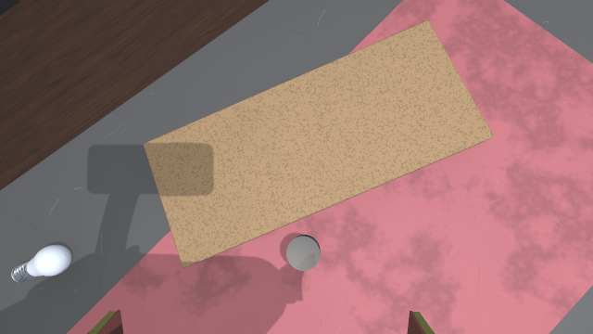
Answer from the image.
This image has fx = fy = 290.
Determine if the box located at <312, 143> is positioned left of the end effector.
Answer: No.
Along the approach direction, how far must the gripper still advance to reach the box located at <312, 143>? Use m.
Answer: Approx. 0.119 meters.
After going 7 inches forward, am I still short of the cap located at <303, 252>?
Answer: No.
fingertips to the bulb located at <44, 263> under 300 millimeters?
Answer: Yes.
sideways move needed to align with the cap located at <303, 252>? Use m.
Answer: 0.017 meters to the right.
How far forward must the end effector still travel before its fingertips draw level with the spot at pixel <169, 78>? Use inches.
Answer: Approx. 6.9 inches.
